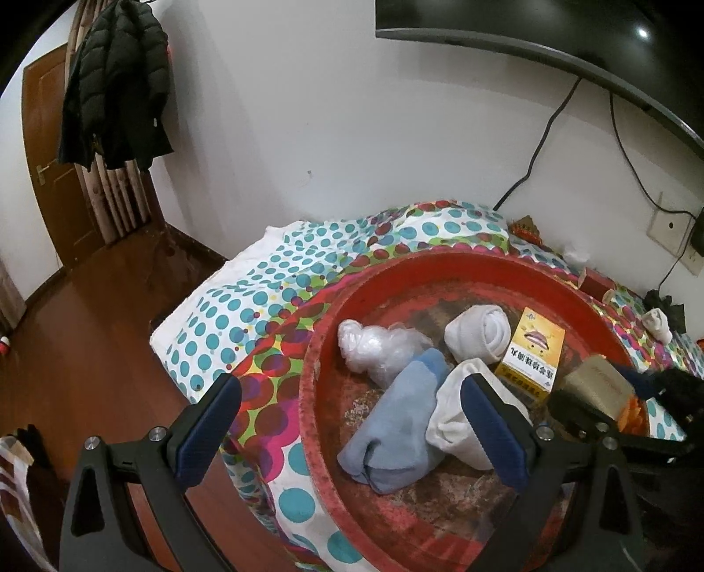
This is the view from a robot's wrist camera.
Measure how far the rolled white sock seen at (477,332) and the dotted bedspread seen at (246,298) are from each other.

approx. 34.1 cm

I'd like the distance from the camera to the folded white sock seen at (452,418).

approx. 13.3 cm

Please report the distance between the lens and the rolled white sock seen at (477,332).

approx. 19.1 cm

